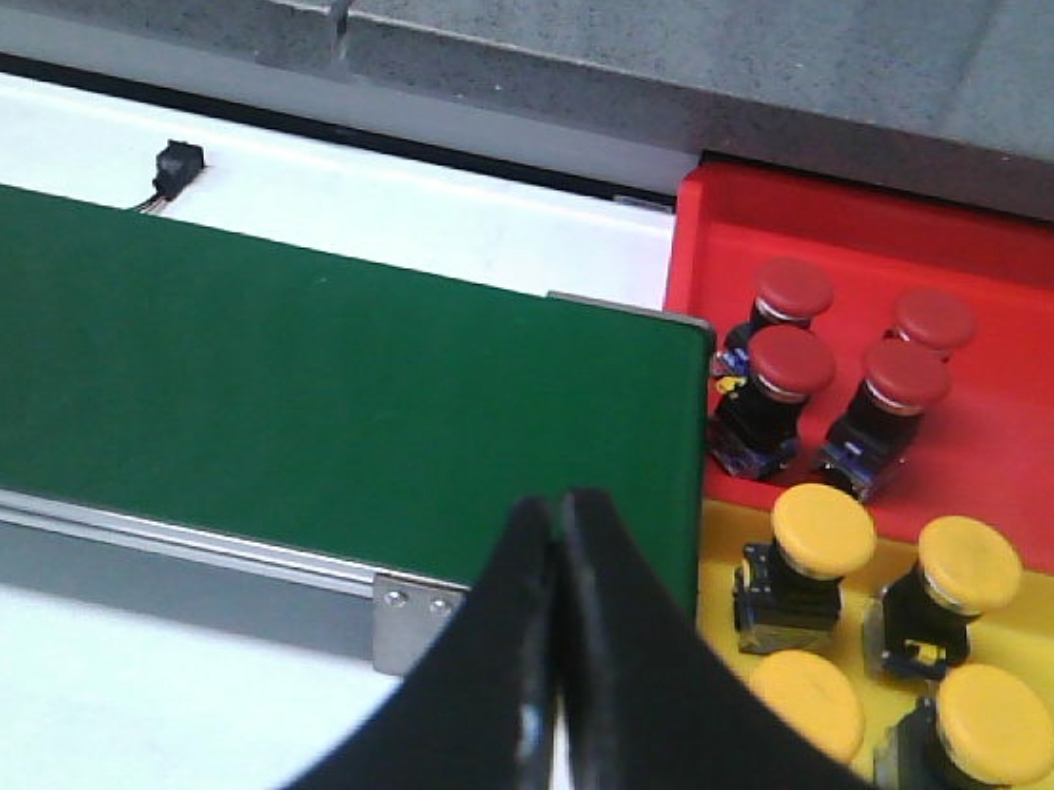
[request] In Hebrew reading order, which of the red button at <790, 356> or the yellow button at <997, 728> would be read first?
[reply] The yellow button.
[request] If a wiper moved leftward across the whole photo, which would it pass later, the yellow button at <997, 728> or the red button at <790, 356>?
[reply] The red button.
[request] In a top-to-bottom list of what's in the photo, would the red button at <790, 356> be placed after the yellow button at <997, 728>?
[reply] No.
